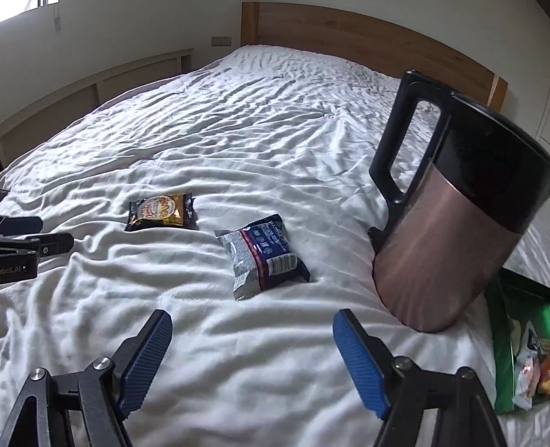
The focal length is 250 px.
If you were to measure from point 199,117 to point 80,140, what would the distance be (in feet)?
0.99

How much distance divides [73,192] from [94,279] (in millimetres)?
180

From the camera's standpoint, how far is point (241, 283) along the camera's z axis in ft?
0.73

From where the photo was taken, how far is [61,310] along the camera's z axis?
17.9cm

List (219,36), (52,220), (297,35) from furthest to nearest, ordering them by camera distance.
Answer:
(219,36), (297,35), (52,220)

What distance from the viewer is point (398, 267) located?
0.25 meters

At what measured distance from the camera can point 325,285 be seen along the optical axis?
24.0 centimetres

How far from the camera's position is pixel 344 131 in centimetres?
54.0

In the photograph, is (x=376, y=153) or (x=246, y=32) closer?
(x=376, y=153)

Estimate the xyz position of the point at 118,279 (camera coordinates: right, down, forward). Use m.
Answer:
(-0.163, 0.057, 0.220)

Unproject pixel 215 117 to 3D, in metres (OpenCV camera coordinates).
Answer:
(-0.135, -0.254, 0.543)

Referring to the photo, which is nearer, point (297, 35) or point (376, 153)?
point (376, 153)

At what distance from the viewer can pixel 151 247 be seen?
0.822 ft

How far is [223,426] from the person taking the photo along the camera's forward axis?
0.14m

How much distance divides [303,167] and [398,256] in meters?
0.21

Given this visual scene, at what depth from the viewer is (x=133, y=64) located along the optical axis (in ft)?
3.78

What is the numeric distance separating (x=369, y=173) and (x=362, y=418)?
0.26 metres

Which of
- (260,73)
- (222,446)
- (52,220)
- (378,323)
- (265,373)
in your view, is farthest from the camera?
(260,73)

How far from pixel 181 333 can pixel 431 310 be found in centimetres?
26.0

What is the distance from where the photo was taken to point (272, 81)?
873mm

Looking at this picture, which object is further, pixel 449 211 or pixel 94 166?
pixel 94 166

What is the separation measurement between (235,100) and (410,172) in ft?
1.64

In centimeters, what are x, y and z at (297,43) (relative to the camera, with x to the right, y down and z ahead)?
(17.6, -117.7, 131.0)
